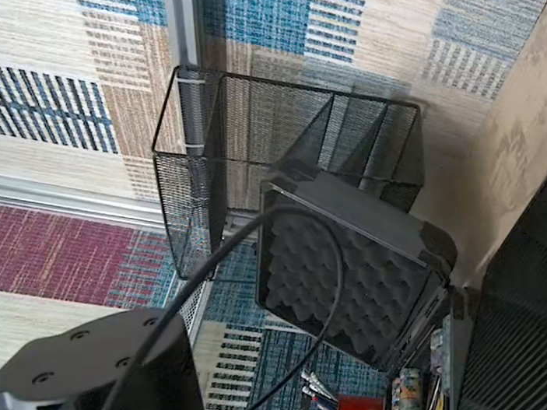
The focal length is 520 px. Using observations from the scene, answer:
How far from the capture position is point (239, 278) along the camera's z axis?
103.1cm

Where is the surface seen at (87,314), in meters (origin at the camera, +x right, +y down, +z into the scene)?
(-0.271, 0.158, 0.998)

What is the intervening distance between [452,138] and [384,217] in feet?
0.80

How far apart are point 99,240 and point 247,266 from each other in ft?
0.82

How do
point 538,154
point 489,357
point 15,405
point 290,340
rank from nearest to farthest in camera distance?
point 15,405 → point 489,357 → point 538,154 → point 290,340

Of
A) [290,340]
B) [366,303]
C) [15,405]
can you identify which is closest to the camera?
[15,405]

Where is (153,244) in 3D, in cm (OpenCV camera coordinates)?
(-19.1, 6.1, 106.2)

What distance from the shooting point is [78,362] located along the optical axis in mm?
247

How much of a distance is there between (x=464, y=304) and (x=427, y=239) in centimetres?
7.3

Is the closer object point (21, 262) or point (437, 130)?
point (437, 130)

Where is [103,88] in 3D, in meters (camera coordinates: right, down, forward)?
(-0.212, -0.152, 0.812)

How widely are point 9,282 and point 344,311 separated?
56.3cm

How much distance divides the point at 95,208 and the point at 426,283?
0.68 meters

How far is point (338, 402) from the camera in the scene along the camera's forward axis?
0.79m

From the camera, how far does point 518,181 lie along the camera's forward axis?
1.646ft

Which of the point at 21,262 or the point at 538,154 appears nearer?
the point at 538,154

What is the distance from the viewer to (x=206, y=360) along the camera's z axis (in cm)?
96.3

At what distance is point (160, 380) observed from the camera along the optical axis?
0.23m

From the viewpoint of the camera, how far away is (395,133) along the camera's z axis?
27.33 inches

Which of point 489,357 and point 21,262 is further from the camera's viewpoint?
point 21,262

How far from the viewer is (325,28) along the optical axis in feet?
2.09

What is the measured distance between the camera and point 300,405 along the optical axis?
91.0cm

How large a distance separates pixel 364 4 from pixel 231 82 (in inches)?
8.93
